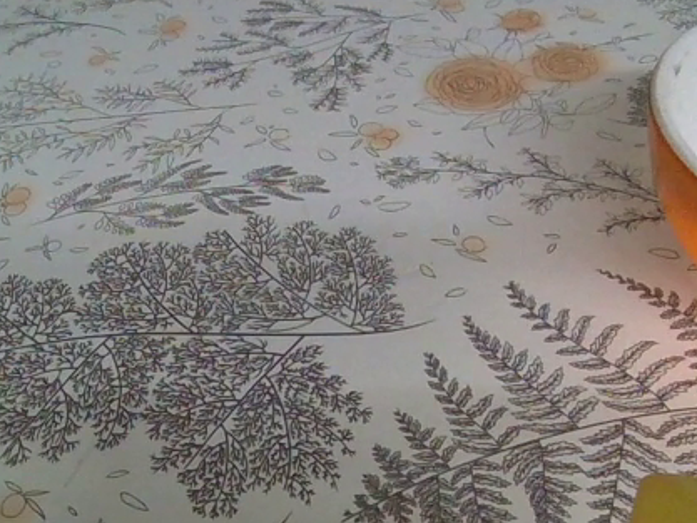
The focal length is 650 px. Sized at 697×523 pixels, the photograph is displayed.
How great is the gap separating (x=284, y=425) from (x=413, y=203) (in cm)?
9.6

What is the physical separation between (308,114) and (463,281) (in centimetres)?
10.8

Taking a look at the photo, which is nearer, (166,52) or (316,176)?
(316,176)

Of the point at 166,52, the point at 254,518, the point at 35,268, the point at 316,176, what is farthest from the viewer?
the point at 166,52

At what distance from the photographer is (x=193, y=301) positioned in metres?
0.210

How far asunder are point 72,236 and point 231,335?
80 millimetres

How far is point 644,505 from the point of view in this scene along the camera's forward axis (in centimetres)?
9.3

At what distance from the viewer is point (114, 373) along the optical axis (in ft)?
0.633

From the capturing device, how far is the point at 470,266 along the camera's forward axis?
0.215m

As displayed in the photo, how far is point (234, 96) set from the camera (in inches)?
11.29

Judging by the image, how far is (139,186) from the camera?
9.84 inches

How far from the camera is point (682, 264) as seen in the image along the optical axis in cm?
21.2

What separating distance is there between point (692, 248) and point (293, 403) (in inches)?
4.51

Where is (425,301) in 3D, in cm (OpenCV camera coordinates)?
(2.4, 1.3, 20.7)

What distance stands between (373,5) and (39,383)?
243mm

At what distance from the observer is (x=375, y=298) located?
0.208m

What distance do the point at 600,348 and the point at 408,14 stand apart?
0.202 metres

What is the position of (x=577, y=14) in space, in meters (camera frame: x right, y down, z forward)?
(0.106, -0.115, 0.315)

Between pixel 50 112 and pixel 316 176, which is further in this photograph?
pixel 50 112

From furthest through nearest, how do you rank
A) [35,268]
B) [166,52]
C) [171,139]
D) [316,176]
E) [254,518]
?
[166,52] > [171,139] > [316,176] > [35,268] > [254,518]

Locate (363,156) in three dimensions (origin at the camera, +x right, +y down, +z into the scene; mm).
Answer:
(5, -41, 255)

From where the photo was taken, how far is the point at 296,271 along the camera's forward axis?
0.217m

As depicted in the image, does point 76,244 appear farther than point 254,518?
Yes
